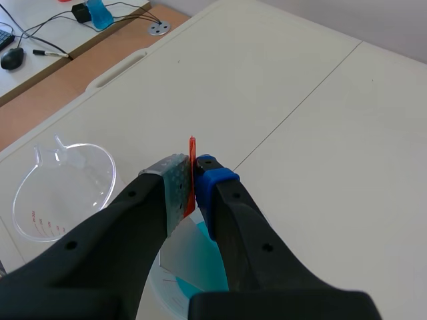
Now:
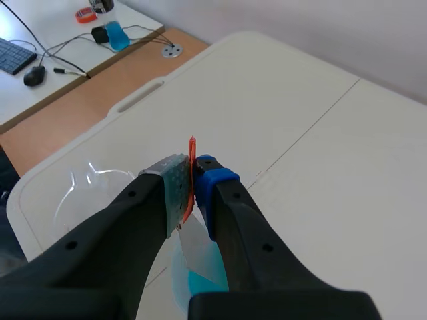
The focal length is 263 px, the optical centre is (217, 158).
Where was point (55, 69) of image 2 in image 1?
[34, 51]
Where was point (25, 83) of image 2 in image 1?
[3, 67]
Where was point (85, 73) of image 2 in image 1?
[66, 53]
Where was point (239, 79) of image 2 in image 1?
[228, 47]
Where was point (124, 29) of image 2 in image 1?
[107, 6]
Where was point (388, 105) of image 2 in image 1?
[392, 68]
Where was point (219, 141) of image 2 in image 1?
[206, 114]
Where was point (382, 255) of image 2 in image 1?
[389, 230]
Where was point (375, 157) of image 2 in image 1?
[379, 125]
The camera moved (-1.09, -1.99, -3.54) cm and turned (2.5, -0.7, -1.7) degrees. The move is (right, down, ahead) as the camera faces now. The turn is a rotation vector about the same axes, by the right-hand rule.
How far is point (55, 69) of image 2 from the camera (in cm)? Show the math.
Same point in image 1: (34, 51)
Lens distortion: small
With the camera's turn undone = (34, 51) rotated by (-2.5, 0.7, 1.7) degrees = (45, 60)
Disparity in x = 45 - 55 = -10 px
Pixels from centre = 45 - 217 = -172 px
Depth = (focal length × move right - pixels from centre × move ahead) / disparity = (263 × (-1.09) - (-172) × (-3.54)) / (-10) = (-286.67 - 608.88) / (-10) = -895.55 / (-10) = 89.6 cm
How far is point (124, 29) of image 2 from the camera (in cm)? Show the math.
Same point in image 1: (107, 6)
Lens distortion: small
With the camera's turn undone = (107, 6) rotated by (-2.5, 0.7, 1.7) degrees = (118, 19)
Disparity in y = 19 - 29 = -10 px
Pixels from centre = 19 - 158 = -139 px
Depth = (focal length × move down - pixels from centre × move ahead) / disparity = (263 × (-1.99) - (-139) × (-3.54)) / (-10) = (-523.37 - 492.06) / (-10) = -1015.43 / (-10) = 101.5 cm
